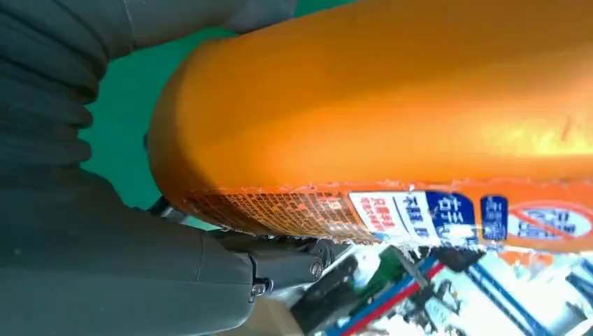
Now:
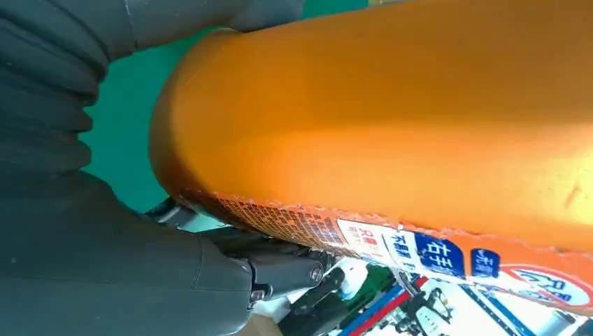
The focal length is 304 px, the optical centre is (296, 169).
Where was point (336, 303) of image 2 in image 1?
[346, 291]
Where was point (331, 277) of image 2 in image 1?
[343, 265]
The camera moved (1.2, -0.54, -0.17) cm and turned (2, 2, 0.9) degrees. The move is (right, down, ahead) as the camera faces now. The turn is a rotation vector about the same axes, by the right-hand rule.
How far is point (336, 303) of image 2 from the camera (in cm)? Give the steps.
In image 1: (346, 291)
Lens distortion: small
Corrected for the turn = (346, 291) rotated by (-2, -2, -0.9) degrees = (338, 302)
Parallax in x = 338 - 336 = 2 px, too small to triangulate
Depth: about 104.9 cm
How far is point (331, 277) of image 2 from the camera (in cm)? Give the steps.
In image 1: (343, 265)
Lens distortion: small
Corrected for the turn = (343, 265) rotated by (-2, -2, -0.9) degrees = (334, 276)
Parallax in x = 334 - 331 = 3 px, too small to triangulate
Depth: about 88.8 cm
